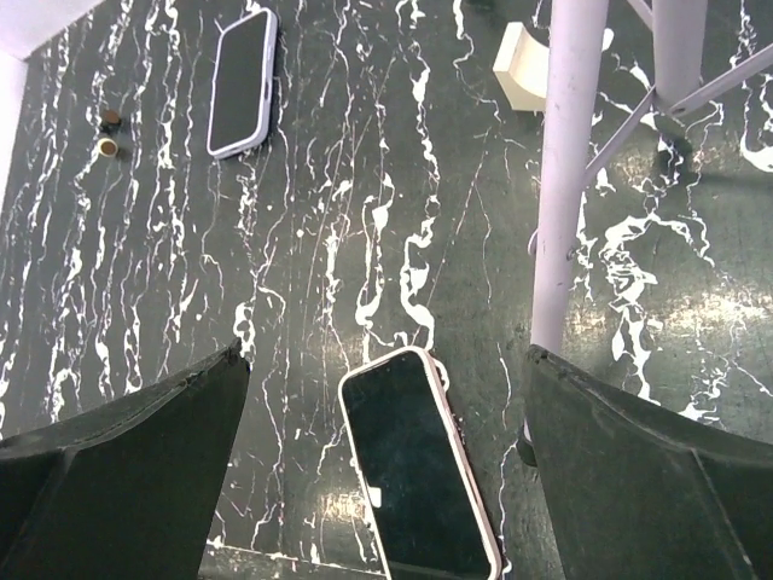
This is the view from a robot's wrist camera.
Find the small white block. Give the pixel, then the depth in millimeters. (522, 67), 294 millimetres
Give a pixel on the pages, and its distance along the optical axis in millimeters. no pages in view
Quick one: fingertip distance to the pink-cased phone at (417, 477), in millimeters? 182 millimetres
